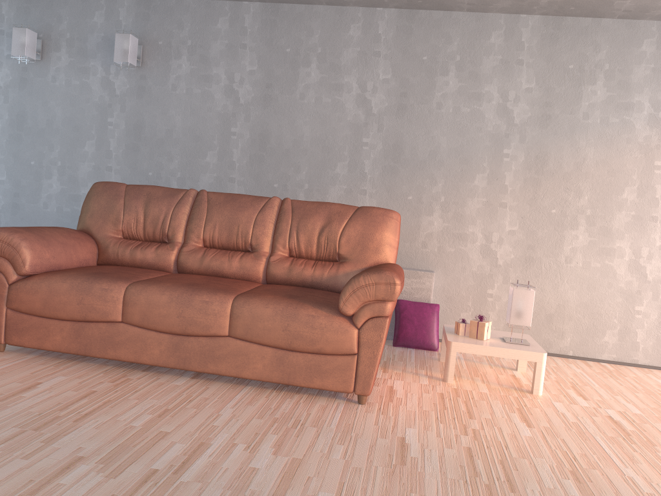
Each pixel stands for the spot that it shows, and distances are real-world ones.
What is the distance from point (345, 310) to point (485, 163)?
6.97ft

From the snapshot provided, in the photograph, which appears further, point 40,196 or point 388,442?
point 40,196

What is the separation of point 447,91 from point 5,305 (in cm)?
323

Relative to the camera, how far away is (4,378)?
2625 millimetres

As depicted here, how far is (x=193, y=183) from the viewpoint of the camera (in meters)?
4.60

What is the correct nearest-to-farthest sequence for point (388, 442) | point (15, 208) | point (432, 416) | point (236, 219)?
point (388, 442) → point (432, 416) → point (236, 219) → point (15, 208)

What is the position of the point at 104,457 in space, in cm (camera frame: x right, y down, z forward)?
(-77, 71, 194)

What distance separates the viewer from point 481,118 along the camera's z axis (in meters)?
4.26

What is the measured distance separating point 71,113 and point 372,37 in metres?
2.53

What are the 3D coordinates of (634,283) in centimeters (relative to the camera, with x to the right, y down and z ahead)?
(221, 26, 415)

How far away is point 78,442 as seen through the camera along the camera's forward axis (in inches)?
80.3

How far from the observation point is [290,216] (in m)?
3.50

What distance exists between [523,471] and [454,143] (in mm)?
2691

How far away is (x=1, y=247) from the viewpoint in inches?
116

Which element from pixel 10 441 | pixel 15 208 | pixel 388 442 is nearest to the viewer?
pixel 10 441

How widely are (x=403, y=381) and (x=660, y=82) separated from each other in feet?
9.36

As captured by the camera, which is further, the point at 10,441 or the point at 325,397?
the point at 325,397

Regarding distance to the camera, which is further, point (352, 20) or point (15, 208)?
point (15, 208)

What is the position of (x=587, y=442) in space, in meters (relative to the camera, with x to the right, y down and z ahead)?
(1.14, 0.86, 2.54)

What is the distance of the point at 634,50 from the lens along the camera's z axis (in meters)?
4.08

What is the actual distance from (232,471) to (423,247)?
2.75 m

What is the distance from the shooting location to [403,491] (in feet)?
6.25

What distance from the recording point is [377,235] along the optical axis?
339 cm
